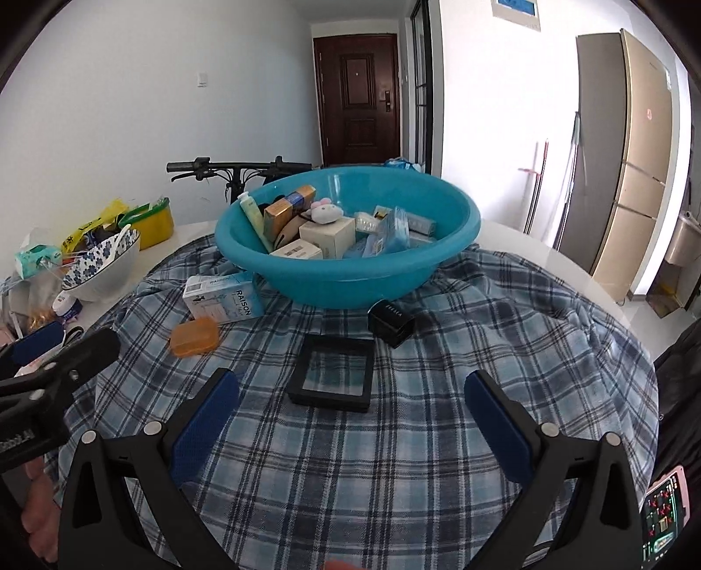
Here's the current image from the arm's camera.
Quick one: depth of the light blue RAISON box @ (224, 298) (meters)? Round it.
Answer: Somewhere near 0.28 meters.
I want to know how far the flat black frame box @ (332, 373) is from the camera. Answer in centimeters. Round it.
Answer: Approximately 25 centimeters.
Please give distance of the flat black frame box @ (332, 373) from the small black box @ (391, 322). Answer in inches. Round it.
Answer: I get 3 inches.
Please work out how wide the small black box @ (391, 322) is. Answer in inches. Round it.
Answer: About 2 inches across.
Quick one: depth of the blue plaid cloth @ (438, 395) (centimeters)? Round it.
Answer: It's roughly 22 centimeters from the lens.
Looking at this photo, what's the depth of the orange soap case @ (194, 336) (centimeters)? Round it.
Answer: It's roughly 27 centimeters from the lens.
